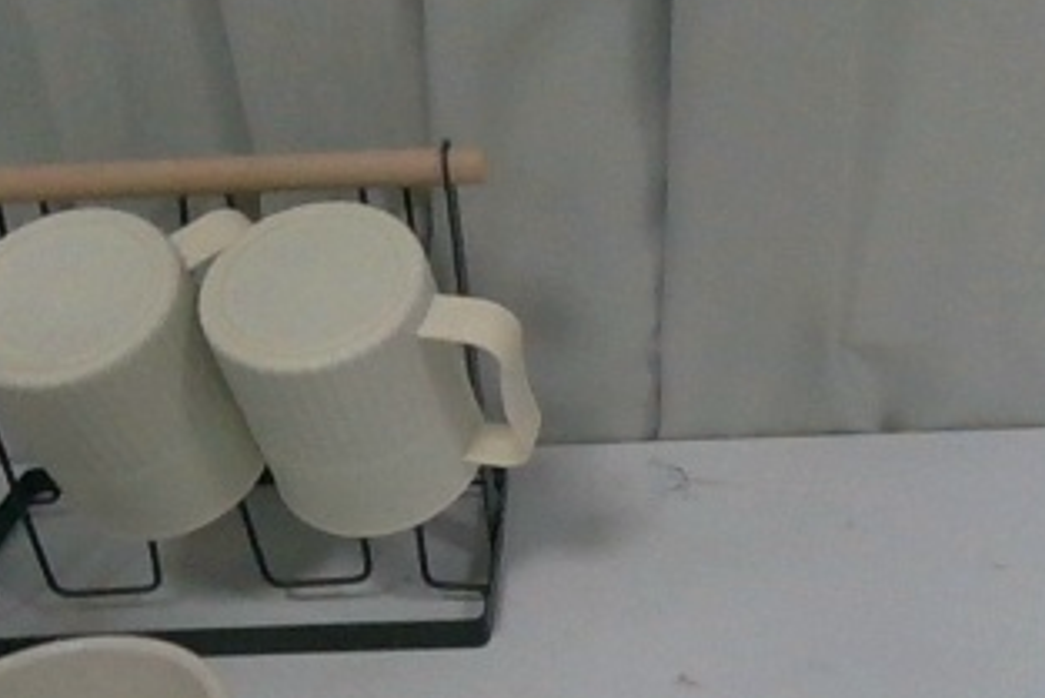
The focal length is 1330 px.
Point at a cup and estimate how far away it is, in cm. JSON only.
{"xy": [332, 328], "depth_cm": 42.0}
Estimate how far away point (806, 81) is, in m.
0.530
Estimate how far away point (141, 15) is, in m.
0.507
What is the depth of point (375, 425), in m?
0.441
